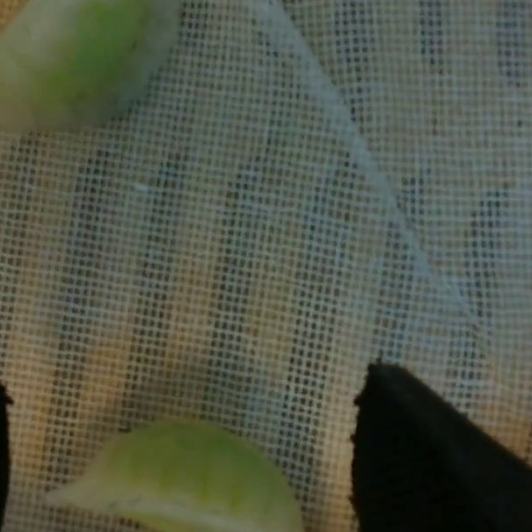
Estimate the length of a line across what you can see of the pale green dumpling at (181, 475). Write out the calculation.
Physical size ≈ 3.4 cm
Endpoints: (80, 475), (284, 475)
Size in the image = 284 - 80 = 204 px
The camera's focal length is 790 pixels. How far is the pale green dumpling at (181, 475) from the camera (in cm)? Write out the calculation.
Distance = focal length * physical size / size in the image = 790 * 3.4 / 204 = 13.2 cm
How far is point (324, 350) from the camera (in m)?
0.13
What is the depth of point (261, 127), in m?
0.13
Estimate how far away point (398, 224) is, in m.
0.13
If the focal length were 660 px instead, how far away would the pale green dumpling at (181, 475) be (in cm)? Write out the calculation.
Distance = focal length * physical size / size in the image = 660 * 3.4 / 204 = 11.0 cm
